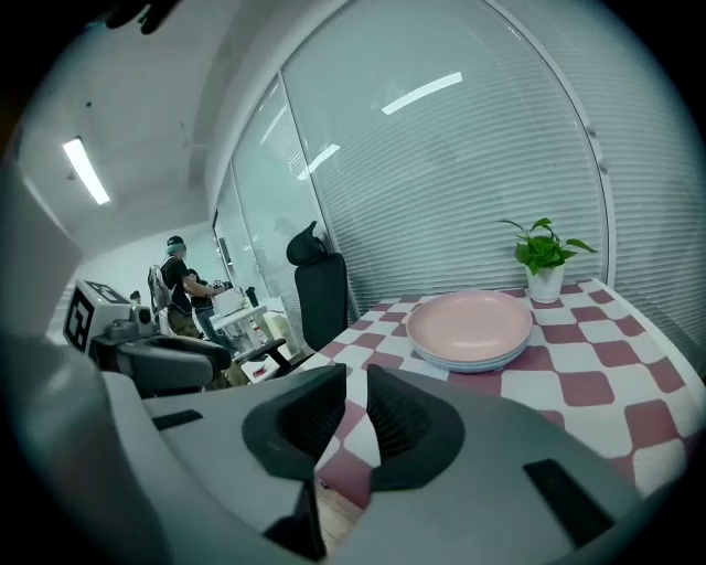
[request] Which is more close to camera, the plates located at (x=470, y=329) or the spot at (x=302, y=393)?
[reply] The spot at (x=302, y=393)
[request] In three-dimensional space, how far apart are the spot at (x=325, y=359) and the plates located at (x=470, y=329)? Measure in centimeters.
[reply] 35.3 centimetres
[request] In this image, which is closer: the spot at (x=437, y=337) or the spot at (x=325, y=359)?
[reply] The spot at (x=437, y=337)
